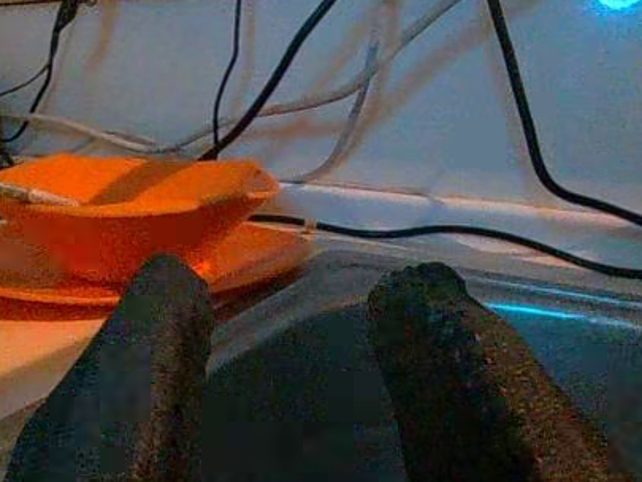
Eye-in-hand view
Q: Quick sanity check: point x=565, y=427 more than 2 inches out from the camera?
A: yep
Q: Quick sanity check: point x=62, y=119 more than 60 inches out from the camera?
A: nope
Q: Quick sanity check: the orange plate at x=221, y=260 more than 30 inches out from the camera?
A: nope
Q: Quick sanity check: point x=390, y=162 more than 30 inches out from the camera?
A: nope
